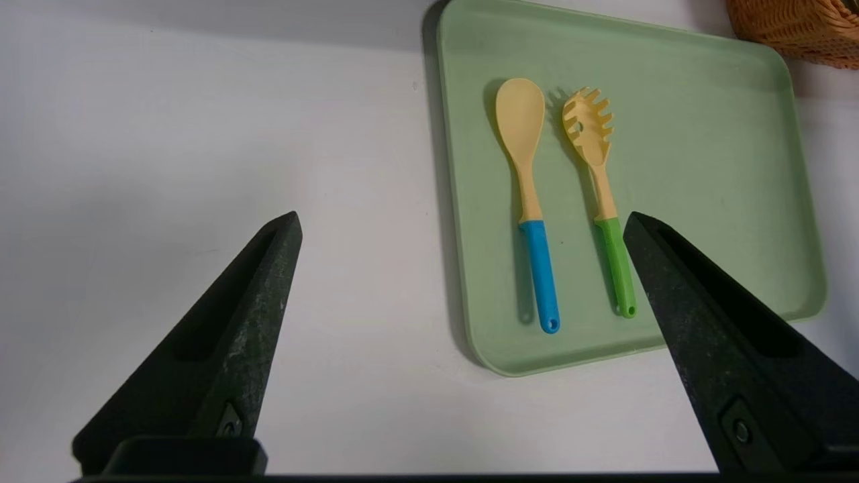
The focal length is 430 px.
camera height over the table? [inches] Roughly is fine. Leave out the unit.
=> 11
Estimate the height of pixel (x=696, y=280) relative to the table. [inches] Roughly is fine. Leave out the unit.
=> 8
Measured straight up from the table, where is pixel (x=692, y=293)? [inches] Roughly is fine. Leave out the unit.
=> 8
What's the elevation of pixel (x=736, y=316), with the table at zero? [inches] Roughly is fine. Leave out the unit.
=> 8
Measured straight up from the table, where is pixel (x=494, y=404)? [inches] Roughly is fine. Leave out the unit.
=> 0
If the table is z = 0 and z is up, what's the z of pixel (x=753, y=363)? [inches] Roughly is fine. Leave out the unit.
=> 8
